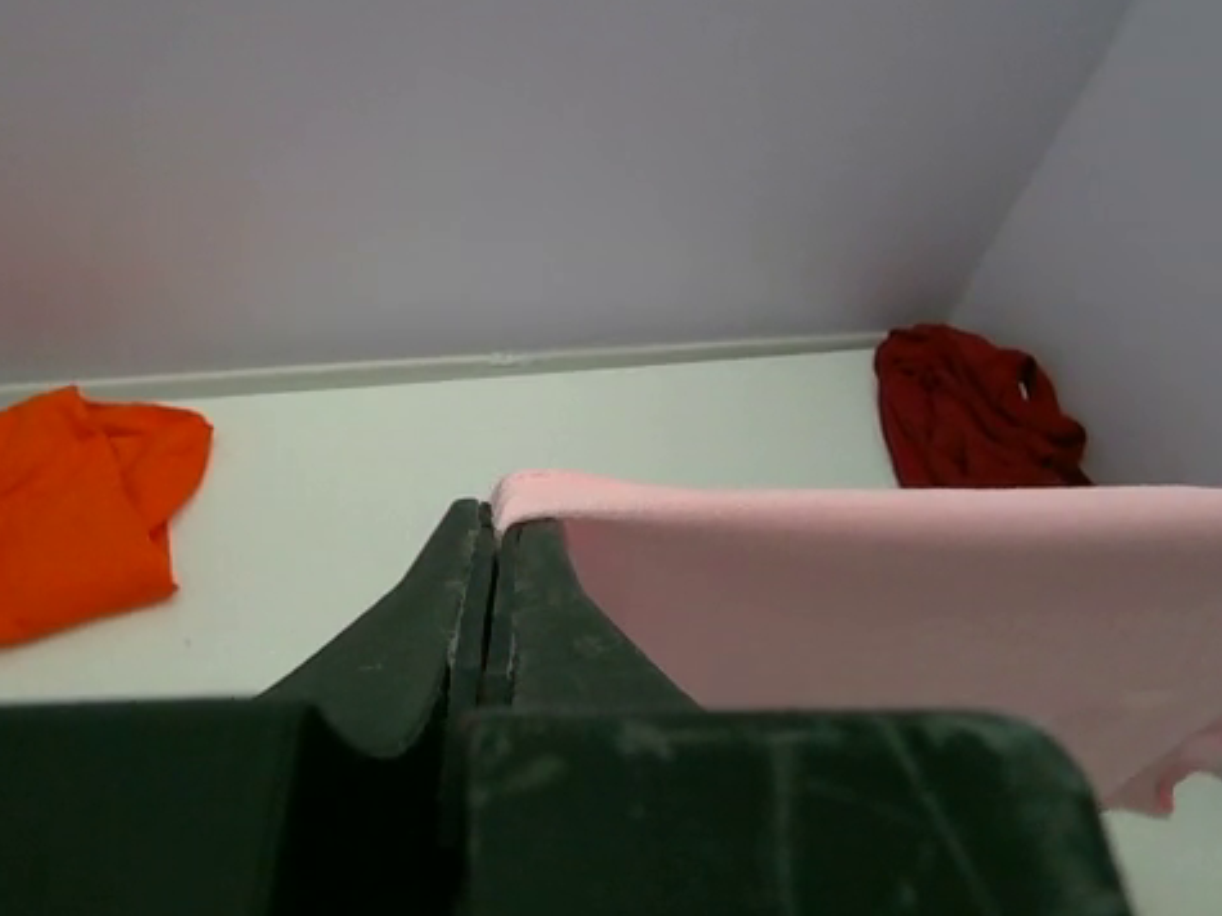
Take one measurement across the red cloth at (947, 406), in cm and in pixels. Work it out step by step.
Actual size ≈ 18.8 cm
Endpoints: (882, 408), (1057, 403)
Size in the image = √((1057 − 882)² + (408 − 403)²) = 175 px
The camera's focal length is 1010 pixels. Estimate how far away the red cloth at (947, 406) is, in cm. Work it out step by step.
Distance from the camera = focal length × actual size / size in the image = 1010 × 18.8 / 175 = 108.5 cm
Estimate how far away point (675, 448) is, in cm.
92.7
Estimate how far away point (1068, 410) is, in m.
1.041
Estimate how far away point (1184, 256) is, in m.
0.913
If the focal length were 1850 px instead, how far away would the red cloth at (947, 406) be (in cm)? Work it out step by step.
Distance from the camera = focal length × actual size / size in the image = 1850 × 18.8 / 175 = 198.7 cm
